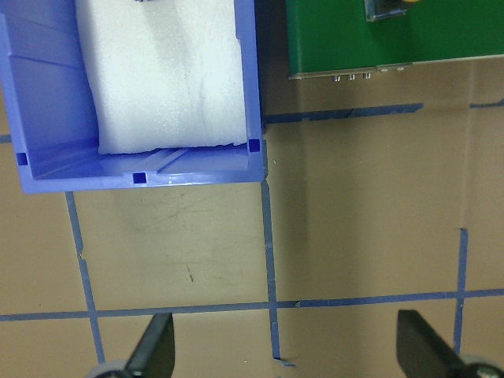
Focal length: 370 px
What is the projected distance from the fingertips to the blue bin at (x=51, y=113) along the approach direction (cm)? 18.0
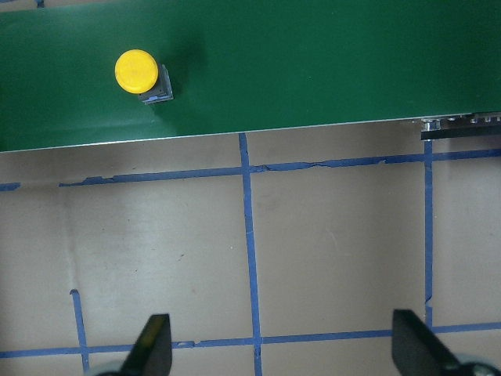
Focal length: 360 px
What is the projected distance from the fingertips to the yellow button at (x=136, y=68) along the approach direction (cm)? 20.6
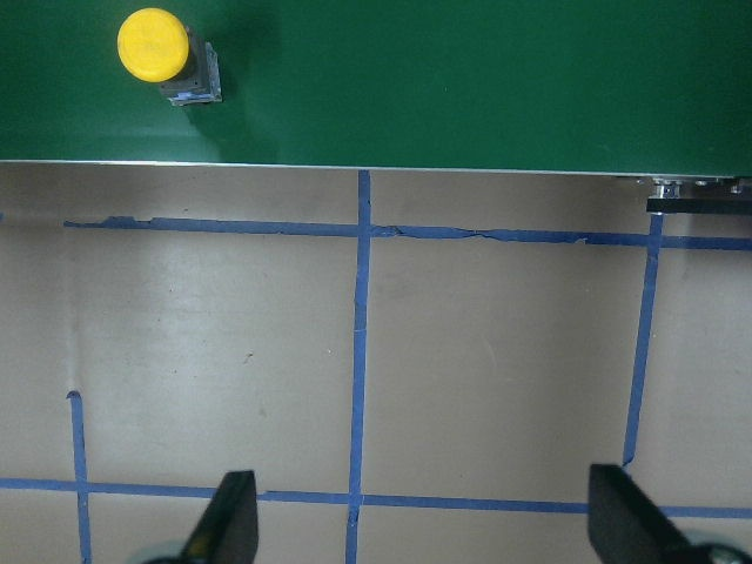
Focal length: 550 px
What is the projected distance from the fingertips to the yellow button at (x=153, y=38) along the approach direction (cm)? 16.1
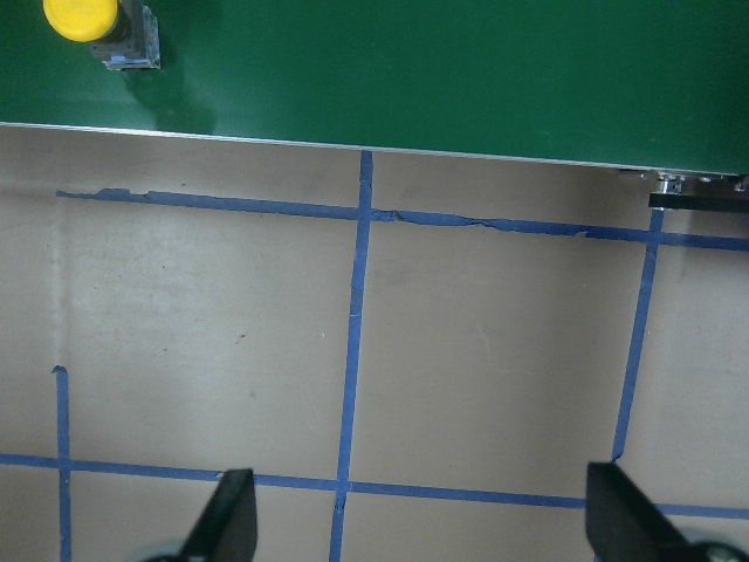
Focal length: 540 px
What is the projected distance from the fingertips to the yellow button at (x=78, y=20) along the approach direction (cm)? 15.6
